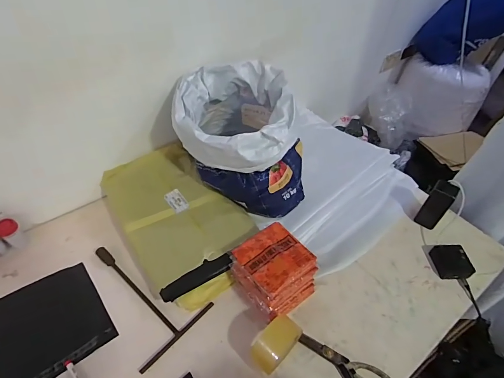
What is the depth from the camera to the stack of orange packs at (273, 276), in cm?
65.6
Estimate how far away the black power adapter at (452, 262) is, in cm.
74.0
